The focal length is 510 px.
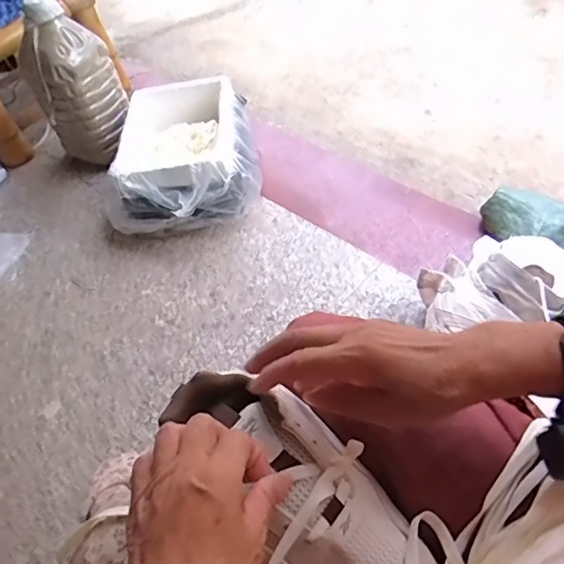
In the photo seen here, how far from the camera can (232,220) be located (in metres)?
1.186

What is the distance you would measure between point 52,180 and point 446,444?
1323mm

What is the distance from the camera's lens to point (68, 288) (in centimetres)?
112.3

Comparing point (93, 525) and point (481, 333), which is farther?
point (93, 525)

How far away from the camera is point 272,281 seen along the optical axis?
3.449ft

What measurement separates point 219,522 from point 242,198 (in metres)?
0.888

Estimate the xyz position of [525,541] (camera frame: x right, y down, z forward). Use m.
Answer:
(0.148, 0.158, 0.312)

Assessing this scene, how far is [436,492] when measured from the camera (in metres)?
0.364

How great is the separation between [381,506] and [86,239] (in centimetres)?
104.6

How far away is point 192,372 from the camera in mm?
939

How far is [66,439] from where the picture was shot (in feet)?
2.990

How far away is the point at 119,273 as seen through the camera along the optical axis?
3.709 feet

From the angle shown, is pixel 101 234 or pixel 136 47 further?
pixel 136 47

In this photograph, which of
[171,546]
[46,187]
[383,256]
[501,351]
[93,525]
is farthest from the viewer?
[46,187]

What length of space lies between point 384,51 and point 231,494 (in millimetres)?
1763

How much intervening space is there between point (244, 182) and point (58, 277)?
462 millimetres

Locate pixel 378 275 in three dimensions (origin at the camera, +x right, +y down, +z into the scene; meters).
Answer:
(0.194, -0.013, 1.019)

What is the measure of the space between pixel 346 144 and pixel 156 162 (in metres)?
0.490

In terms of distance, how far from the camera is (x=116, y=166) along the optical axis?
3.651ft

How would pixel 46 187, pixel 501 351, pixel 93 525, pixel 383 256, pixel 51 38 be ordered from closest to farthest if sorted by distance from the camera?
pixel 501 351, pixel 93 525, pixel 383 256, pixel 51 38, pixel 46 187

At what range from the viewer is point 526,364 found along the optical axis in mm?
310

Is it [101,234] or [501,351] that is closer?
[501,351]

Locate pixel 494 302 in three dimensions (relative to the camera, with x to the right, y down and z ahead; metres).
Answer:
(0.332, 0.032, 0.789)
